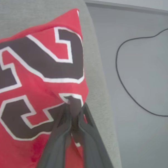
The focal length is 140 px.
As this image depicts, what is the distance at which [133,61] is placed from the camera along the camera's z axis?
78.2 cm

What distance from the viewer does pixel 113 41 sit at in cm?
74.9

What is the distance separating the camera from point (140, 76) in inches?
30.91

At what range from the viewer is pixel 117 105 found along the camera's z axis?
0.694 meters

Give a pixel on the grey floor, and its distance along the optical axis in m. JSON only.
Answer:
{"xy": [143, 79], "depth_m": 0.789}

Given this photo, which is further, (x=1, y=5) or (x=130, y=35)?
(x=130, y=35)

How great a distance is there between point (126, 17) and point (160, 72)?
1.234ft

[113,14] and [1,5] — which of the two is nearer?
[1,5]

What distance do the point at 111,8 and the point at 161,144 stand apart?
0.798 metres

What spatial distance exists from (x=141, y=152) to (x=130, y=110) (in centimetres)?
21.2

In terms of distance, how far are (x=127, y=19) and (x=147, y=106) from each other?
0.508m

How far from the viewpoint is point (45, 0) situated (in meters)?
0.251

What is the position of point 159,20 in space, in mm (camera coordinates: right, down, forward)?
(488, -414, 910)

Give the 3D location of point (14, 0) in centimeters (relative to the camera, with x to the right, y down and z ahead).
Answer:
(-13.4, -16.2, 24.8)

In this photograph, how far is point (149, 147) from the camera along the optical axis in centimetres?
73.5

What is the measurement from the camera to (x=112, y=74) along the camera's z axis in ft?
2.343

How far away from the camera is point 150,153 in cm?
72.9

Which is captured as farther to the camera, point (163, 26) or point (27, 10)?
point (163, 26)
